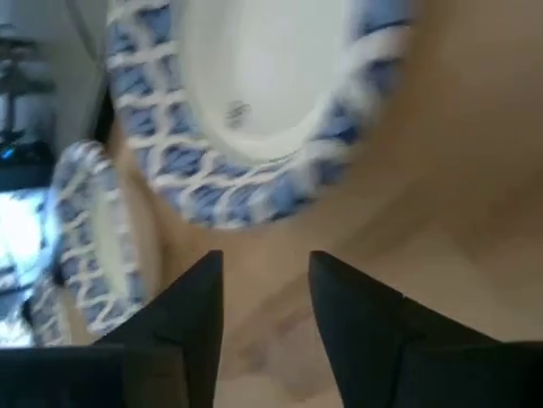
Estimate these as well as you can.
**Question:** So which is further, the surface at (29, 39) or the surface at (63, 25)?
**Answer:** The surface at (29, 39).

**Question:** Depth estimate for the surface at (26, 73), please.
**Answer:** 2.92 m.

**Question:** What's the camera's distance to the surface at (123, 84)?
**Answer:** 0.22 m.

**Question:** Kindly provide the distance between the surface at (455, 134) and the surface at (123, 84).
**Answer:** 0.19 m.

**Question:** Could you check if the surface at (3, 127) is closer to the camera than 6.5 m? Write 1 for yes and 0 for no.
**Answer:** 1

**Question:** Could you estimate how much farther the surface at (72, 98) is from the camera than the surface at (455, 134)?
**Answer:** 2.36 m.

**Question:** How far is the surface at (3, 127) to the surface at (72, 98)?
**Answer:** 0.95 m.

